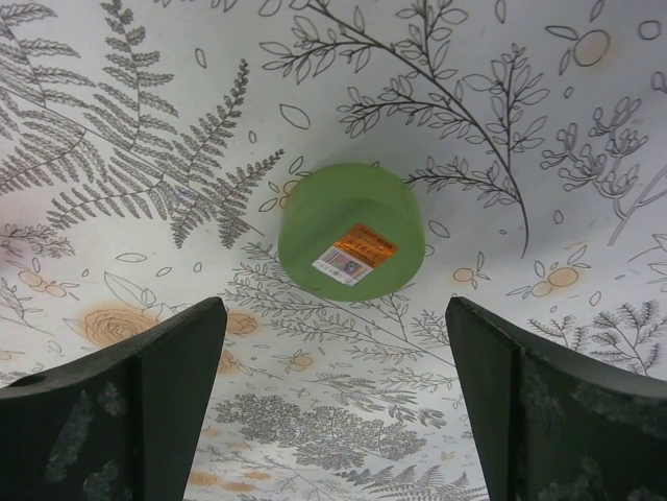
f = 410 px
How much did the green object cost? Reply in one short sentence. The photo doesn't let me tell what it cost.
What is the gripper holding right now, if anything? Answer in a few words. Nothing; its jaws are open.
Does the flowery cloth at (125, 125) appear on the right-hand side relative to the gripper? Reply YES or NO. NO
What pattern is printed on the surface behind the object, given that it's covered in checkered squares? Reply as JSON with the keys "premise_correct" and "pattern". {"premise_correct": false, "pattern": "leaves, ferns and other plants"}
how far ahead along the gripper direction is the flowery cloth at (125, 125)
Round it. ~3 cm
